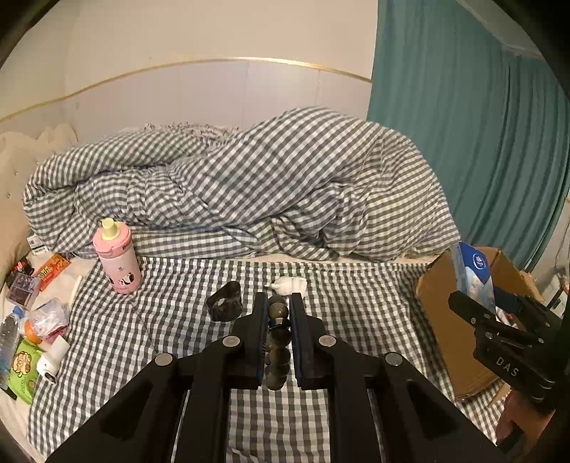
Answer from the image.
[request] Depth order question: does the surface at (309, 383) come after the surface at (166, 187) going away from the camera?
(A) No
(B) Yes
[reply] A
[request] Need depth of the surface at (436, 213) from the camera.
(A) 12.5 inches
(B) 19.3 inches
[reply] B
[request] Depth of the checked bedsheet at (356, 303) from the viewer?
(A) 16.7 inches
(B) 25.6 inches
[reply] A
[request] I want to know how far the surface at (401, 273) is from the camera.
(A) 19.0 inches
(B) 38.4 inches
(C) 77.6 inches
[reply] A
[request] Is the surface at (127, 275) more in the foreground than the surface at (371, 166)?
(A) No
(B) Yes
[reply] B
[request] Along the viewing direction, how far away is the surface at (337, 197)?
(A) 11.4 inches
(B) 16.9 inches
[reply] B
